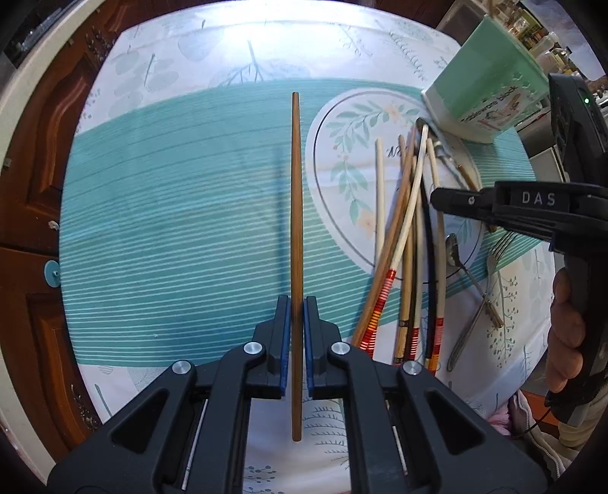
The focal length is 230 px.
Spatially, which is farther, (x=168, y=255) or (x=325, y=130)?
(x=325, y=130)

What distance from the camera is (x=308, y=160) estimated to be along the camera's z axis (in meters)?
0.193

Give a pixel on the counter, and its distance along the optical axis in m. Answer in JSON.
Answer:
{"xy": [171, 228], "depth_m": 0.168}

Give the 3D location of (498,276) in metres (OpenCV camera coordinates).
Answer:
(0.246, 0.044, 0.211)

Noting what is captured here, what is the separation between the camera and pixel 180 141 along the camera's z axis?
0.179 metres

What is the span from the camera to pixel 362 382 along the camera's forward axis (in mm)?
58

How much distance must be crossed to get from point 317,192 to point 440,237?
0.119 meters

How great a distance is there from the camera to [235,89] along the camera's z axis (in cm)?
19.4

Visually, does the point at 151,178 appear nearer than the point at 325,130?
Yes

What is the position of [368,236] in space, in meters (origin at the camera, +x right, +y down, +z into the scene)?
(0.056, -0.004, 0.190)

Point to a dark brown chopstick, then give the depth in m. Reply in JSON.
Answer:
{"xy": [295, 213], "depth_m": 0.141}

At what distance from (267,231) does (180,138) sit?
4.73 inches

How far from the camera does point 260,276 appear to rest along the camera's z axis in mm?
174

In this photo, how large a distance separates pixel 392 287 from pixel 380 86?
0.225 metres

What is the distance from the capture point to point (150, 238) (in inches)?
6.47

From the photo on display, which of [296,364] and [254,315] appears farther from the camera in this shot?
[254,315]

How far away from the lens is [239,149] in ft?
0.609

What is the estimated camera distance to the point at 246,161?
0.185 m

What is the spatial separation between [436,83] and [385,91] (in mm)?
69
